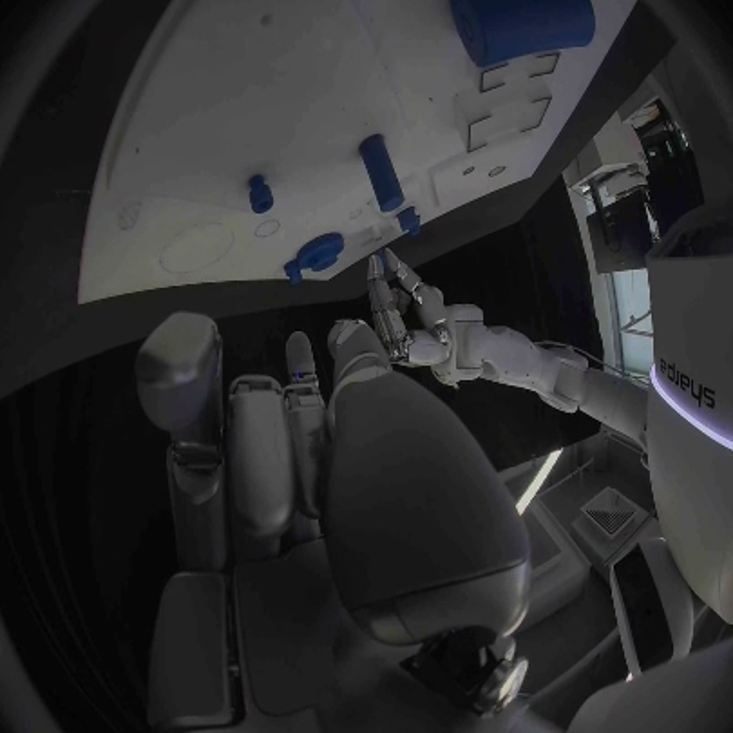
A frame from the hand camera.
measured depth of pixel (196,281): 19.7cm
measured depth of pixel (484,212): 41.7cm
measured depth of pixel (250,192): 11.4cm
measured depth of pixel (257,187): 11.3cm
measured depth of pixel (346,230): 27.6cm
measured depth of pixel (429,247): 54.3cm
